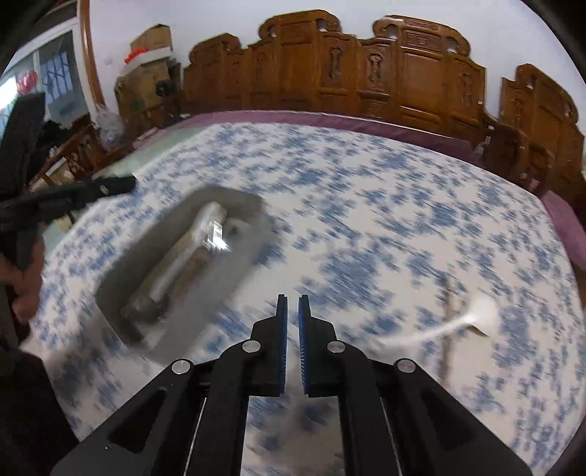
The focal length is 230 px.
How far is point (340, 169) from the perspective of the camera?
0.383 m

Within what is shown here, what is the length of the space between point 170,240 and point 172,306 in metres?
0.095

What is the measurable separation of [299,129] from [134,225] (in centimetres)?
46.8

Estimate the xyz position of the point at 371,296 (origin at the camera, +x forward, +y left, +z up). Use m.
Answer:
(0.213, -0.080, -0.049)

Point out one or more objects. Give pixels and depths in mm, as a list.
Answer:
- tray (234,200): 279 mm
- spoon (476,315): 166 mm

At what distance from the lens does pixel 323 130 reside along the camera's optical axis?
53.5 centimetres

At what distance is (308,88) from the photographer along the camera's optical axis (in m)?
1.034

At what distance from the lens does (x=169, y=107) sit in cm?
138.0

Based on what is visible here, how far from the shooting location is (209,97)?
1344 mm

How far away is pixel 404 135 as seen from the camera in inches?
31.30

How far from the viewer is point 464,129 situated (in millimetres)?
747

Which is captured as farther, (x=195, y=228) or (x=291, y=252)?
(x=195, y=228)

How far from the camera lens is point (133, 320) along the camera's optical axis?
207mm

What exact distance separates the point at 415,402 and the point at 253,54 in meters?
1.636

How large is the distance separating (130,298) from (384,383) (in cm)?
28.6

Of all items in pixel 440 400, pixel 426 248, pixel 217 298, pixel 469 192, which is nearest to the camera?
pixel 440 400

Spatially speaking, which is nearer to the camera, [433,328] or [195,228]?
[433,328]

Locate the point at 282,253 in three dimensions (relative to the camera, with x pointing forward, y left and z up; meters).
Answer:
(0.260, 0.011, -0.008)
